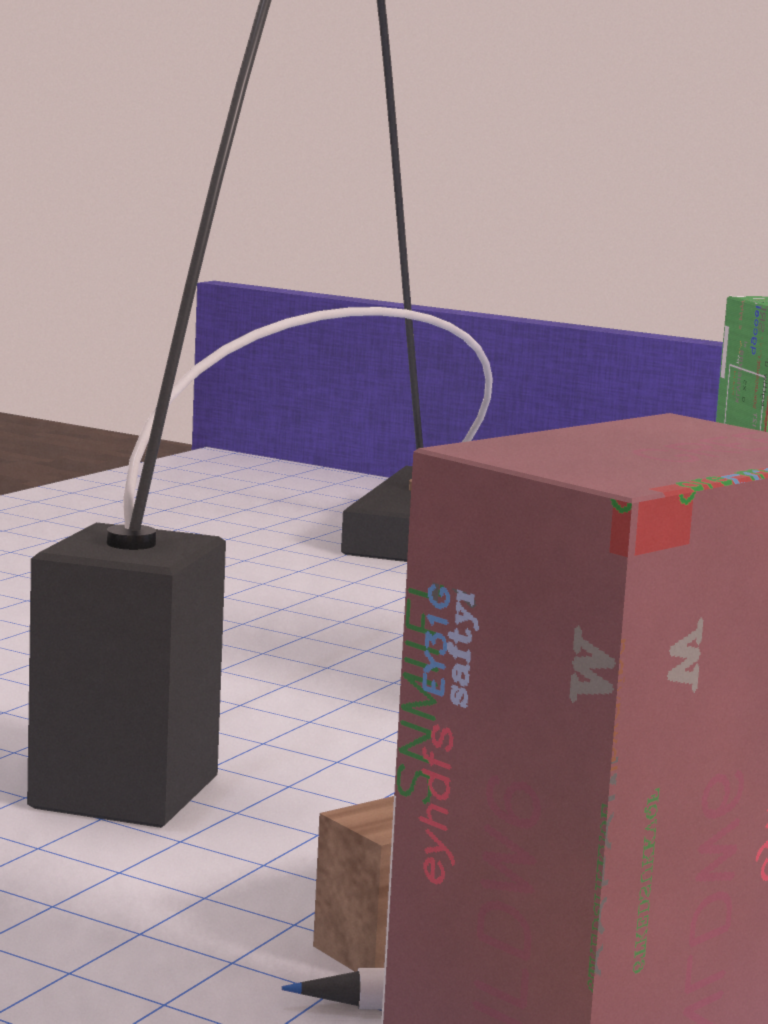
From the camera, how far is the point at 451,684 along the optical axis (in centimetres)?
44.9

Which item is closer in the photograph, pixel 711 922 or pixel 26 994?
pixel 711 922

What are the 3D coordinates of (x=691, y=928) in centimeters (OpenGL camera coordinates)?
(6.8, -9.2, -45.3)

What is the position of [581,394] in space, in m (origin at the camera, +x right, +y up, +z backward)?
(0.116, 0.069, -1.211)

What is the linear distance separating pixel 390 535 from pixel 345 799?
355 millimetres

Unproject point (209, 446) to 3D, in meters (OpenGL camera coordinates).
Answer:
(-0.115, 0.043, -1.354)

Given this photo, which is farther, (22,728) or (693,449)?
(22,728)

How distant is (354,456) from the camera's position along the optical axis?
4.259 feet

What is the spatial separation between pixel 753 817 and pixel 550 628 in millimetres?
75

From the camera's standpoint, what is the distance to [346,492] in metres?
1.239

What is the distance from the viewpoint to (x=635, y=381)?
1.193 metres

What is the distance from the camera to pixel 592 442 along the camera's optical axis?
18.35 inches

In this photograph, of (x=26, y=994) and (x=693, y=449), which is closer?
(x=693, y=449)

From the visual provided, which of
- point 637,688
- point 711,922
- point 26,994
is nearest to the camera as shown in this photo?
point 637,688

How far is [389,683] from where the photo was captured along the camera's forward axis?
868 millimetres

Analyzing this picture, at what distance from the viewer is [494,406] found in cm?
124.2

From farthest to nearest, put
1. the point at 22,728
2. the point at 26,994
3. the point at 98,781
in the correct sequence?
the point at 22,728 → the point at 98,781 → the point at 26,994

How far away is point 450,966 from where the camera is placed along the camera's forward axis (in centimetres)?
45.9

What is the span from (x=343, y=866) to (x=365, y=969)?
34 mm

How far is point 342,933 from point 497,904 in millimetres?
159

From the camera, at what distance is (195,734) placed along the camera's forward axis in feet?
2.341

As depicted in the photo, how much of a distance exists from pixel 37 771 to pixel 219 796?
0.218 ft
